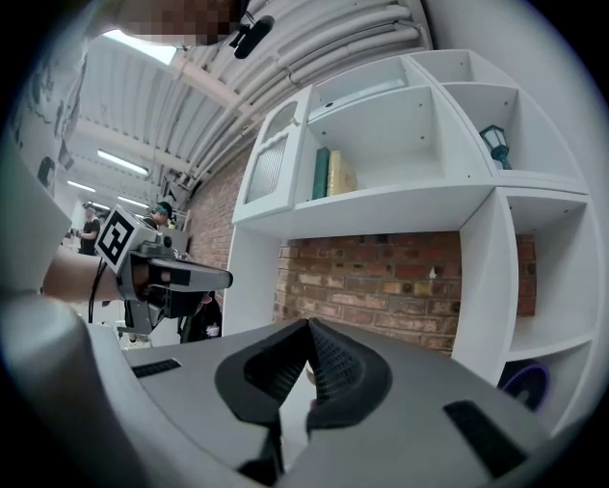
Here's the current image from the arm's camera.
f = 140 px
Judge whether the spot at pixel <415, 203> lies more than 12 centimeters away from the camera. (Y/N)
Y.
how far away is the spot at pixel <330, 148> from the spot at pixel <415, 203>
Tell me briefly.
approx 42.2 centimeters
Compute the norm of the vector from the spot at pixel <226, 338> to the spot at pixel <362, 244>. Answer in a sentence.
They're about 57.3 centimeters apart.
How far from the camera would you say the spot at pixel <362, 244> is? Answer in a sentence.
It's about 56.5 centimeters away.
Tell me which of the spot at pixel <280, 139> and the spot at pixel <248, 287> sits nearer to the lens. Answer in a sentence.
It looks like the spot at pixel <280, 139> is nearer.
depth check: the spot at pixel <226, 338> vs the spot at pixel <330, 148>, which is farther
Answer in a sentence.
The more distant is the spot at pixel <330, 148>.
